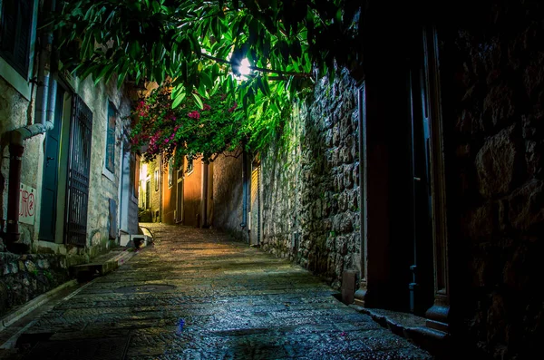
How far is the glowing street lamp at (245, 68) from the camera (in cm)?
482.6
